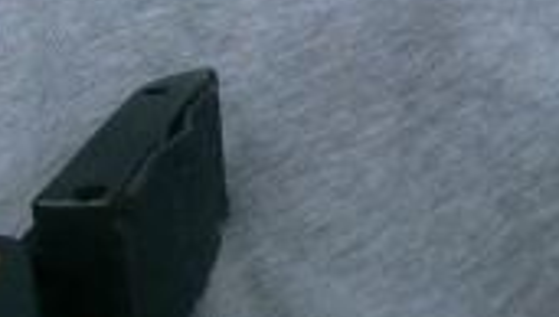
point (233, 89) depth estimate = 101mm
Euclidean point (57, 299)–point (420, 200) = 46mm
range to point (413, 243) = 93mm
